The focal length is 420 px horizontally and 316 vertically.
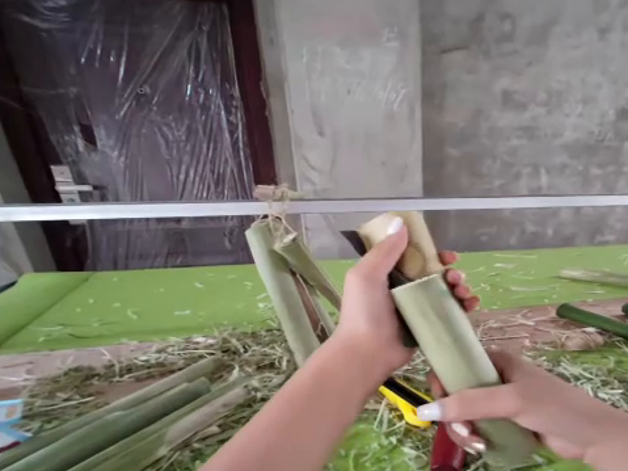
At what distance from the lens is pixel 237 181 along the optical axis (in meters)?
2.154

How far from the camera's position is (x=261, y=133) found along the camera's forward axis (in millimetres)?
2111

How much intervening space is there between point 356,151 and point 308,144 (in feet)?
0.635

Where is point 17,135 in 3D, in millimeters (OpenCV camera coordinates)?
(-1073, -477, 2012)

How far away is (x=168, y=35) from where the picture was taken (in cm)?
197.3

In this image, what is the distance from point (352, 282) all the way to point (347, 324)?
1.37 inches

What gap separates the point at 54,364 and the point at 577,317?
0.800 metres

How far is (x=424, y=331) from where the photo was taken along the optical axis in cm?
23.7

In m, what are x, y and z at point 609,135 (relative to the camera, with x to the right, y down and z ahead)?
(1.788, -0.840, 2.335)

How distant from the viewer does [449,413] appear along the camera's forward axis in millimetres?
209

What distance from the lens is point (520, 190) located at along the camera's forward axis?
232.4cm

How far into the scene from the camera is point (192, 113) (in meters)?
2.104

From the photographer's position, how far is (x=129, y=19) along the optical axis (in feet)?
6.357

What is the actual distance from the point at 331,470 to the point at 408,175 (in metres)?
1.593

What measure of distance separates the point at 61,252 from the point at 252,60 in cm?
146.1

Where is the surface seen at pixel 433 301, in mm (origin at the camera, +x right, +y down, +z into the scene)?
(71, 52, 239)

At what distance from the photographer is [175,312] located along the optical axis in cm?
87.2

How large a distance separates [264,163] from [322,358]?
2052 millimetres
